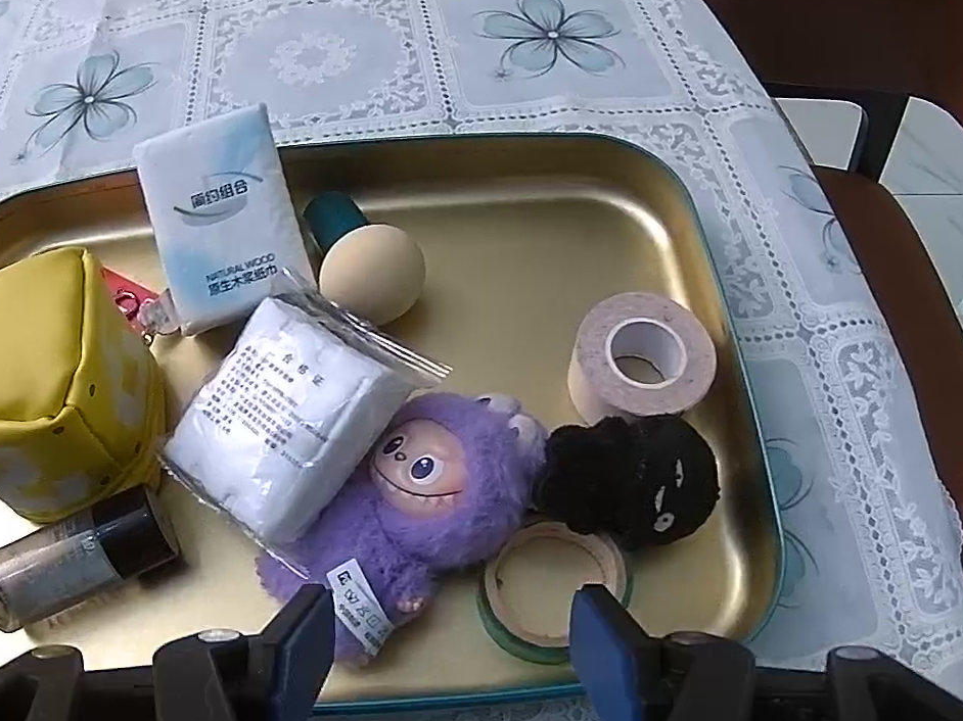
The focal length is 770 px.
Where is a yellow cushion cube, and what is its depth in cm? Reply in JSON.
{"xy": [37, 393], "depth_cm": 19.8}
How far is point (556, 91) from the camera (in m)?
0.350
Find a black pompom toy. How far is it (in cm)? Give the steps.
Location: (635, 480)
Edge pixels: (623, 417), (629, 549)
Size in pixels = √((629 - 623)² + (549 - 417)²) = 132 px
Real size ≈ 4.1 cm
Depth = focal length · real size / size in pixels = 770 · 4.1 / 132 = 23.9 cm
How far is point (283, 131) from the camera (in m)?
0.339
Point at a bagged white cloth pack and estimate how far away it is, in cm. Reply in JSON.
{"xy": [287, 414], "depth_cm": 21.3}
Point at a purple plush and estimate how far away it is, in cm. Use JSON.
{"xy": [436, 495], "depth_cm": 22.1}
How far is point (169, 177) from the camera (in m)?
0.255
